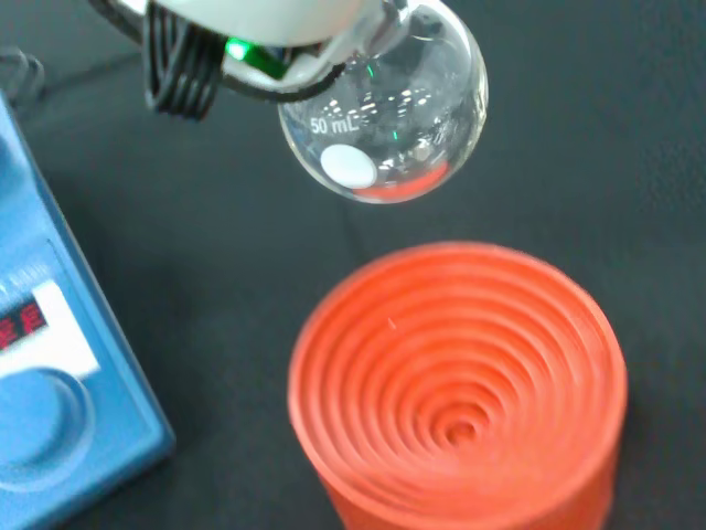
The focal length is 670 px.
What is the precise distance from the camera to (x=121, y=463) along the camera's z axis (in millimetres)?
227

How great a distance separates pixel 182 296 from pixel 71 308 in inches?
2.57

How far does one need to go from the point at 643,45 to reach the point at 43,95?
392 mm

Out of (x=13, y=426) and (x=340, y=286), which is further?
(x=340, y=286)

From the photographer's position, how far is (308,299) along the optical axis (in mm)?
296

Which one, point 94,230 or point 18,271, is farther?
point 94,230

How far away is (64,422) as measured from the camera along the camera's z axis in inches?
8.90

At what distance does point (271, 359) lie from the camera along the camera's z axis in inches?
10.89

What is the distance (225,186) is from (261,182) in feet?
0.067

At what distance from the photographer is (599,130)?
1.116ft

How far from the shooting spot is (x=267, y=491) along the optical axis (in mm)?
237

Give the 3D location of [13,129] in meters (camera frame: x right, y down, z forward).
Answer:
(-0.163, -0.065, 0.325)

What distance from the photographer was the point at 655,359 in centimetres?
24.7

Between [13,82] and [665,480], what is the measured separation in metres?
0.493

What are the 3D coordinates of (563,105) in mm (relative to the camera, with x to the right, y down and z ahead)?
(110, -85, 360)

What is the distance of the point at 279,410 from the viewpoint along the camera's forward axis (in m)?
0.259

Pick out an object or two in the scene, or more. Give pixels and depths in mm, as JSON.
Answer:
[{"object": "heater", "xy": [55, 374], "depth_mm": 239}]

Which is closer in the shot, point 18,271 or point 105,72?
point 18,271
